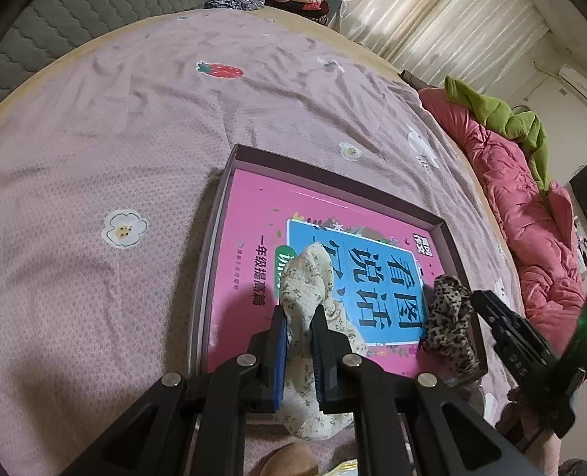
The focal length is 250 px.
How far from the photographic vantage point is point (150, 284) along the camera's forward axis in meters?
0.145

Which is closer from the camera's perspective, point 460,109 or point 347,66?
point 347,66

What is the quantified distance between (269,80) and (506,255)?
0.731m

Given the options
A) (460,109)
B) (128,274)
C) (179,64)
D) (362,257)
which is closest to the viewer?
(128,274)

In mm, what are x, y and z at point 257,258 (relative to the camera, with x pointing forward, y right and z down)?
(191, -28, 16)

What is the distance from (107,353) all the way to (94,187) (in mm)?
129

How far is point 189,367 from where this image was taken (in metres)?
0.113

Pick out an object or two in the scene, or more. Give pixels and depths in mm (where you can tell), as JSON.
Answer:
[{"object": "shallow box", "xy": [224, 194]}, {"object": "cream floral scrunchie", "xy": [309, 274], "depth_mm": 124}, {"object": "mauve sheet", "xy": [124, 138], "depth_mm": 182}]

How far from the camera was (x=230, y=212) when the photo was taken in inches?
7.99

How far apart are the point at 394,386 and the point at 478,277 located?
1.265 ft

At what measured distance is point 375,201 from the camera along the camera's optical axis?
0.919ft

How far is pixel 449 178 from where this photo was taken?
469 millimetres

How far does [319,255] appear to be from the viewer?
13.5cm

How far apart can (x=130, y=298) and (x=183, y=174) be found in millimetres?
117

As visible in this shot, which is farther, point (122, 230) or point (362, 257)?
point (362, 257)

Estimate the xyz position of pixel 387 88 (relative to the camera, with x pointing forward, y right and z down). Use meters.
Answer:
(0.652, 0.302, -0.495)

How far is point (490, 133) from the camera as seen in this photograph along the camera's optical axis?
66.7 cm

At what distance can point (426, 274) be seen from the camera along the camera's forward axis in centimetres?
27.0
